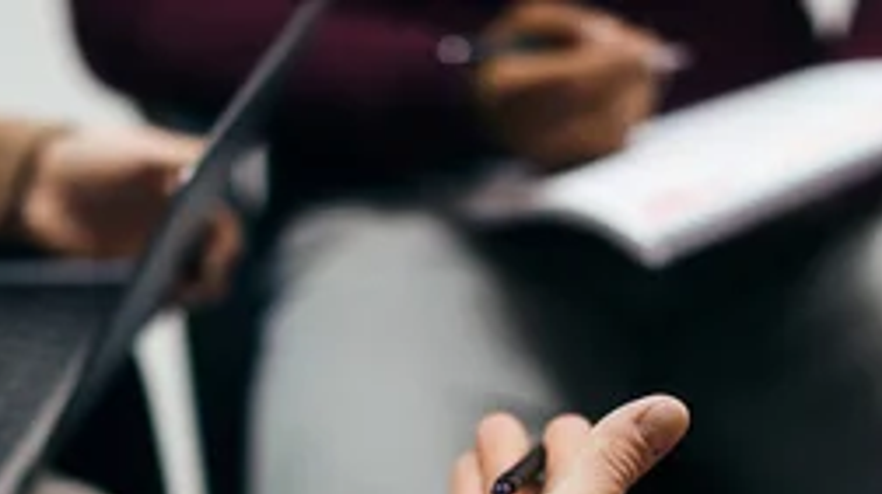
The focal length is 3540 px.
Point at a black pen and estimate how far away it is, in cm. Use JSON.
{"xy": [540, 43], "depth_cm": 206.8}
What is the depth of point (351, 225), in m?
2.09
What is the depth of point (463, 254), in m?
2.03
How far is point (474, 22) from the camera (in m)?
2.12
